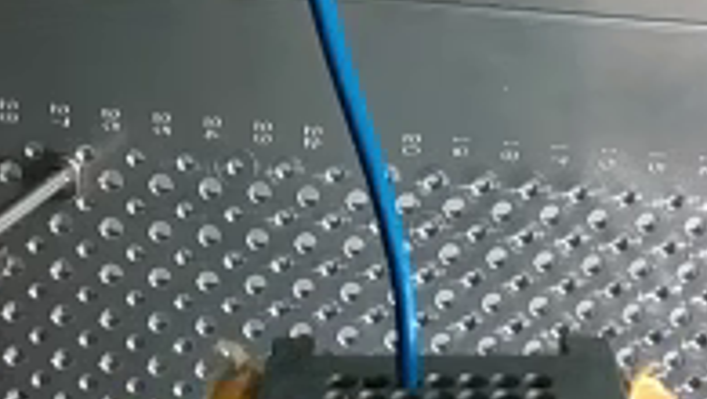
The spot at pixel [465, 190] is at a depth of 44.4 cm.
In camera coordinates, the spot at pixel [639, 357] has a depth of 45.9 cm.
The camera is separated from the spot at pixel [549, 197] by 44.2 cm.
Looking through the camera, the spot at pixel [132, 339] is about 46.9 cm away.
